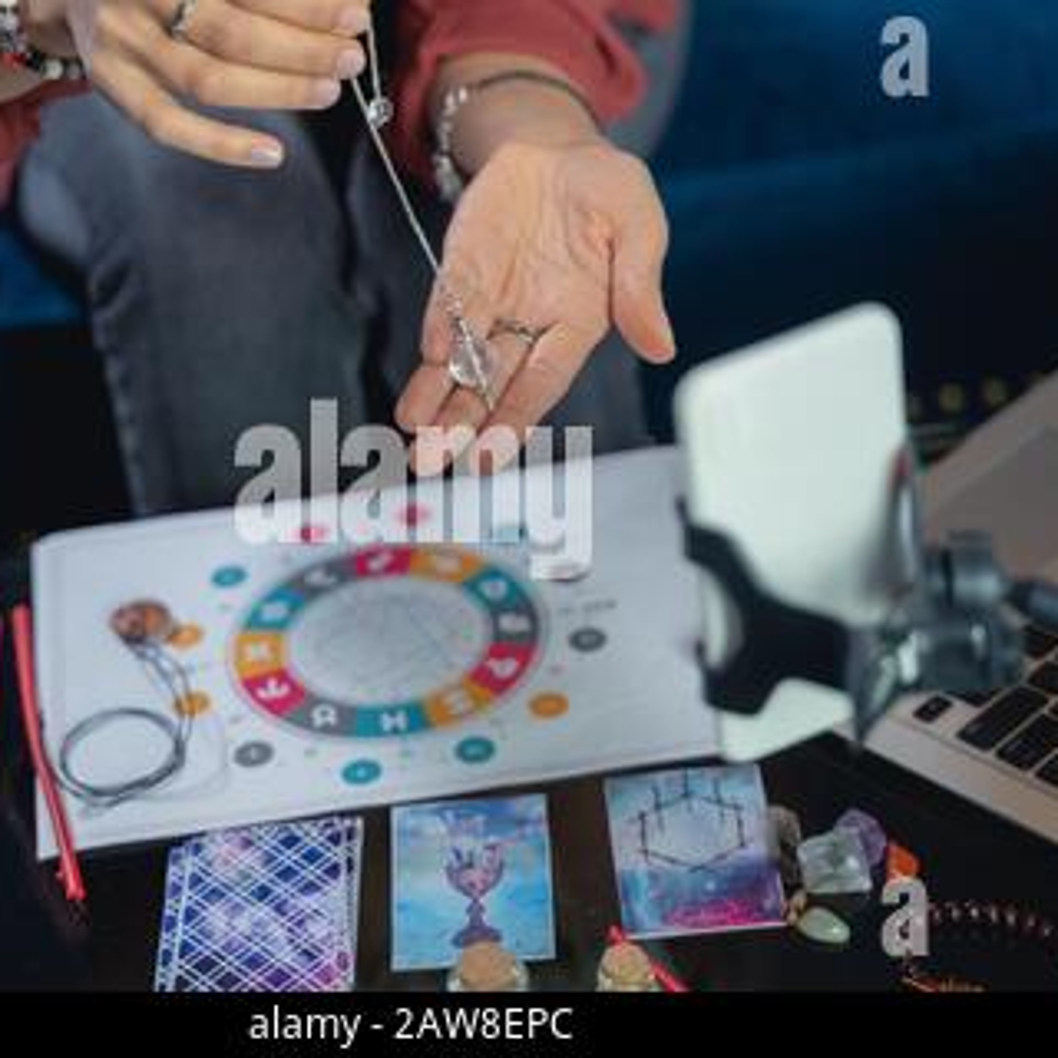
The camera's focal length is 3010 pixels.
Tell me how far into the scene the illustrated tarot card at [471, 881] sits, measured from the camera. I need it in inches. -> About 44.6in.
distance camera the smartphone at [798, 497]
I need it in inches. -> About 34.5in.
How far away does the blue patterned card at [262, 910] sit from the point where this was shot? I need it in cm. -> About 113.2cm.
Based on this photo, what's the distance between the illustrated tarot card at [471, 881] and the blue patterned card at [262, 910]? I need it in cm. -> About 7.9cm.
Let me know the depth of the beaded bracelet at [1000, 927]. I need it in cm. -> About 109.5cm.
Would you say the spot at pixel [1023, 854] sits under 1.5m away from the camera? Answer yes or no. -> Yes.
